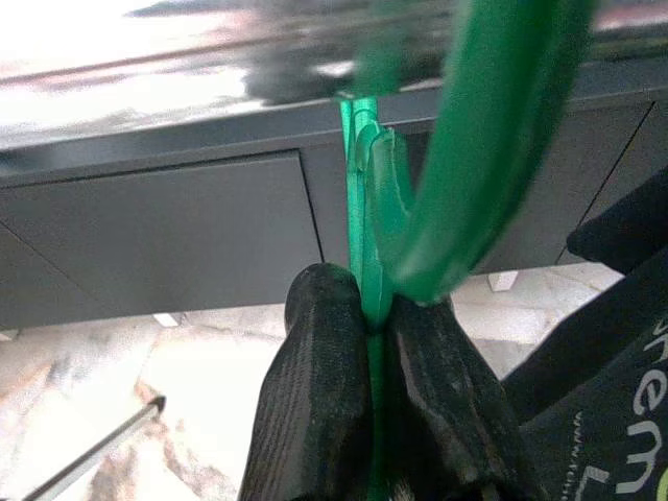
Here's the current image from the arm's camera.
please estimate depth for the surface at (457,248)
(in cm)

7.0 cm

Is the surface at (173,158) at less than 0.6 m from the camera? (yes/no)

yes

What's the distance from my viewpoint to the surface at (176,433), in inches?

33.4 in

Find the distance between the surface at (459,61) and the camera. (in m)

0.052 m

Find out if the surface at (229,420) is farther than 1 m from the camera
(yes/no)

no

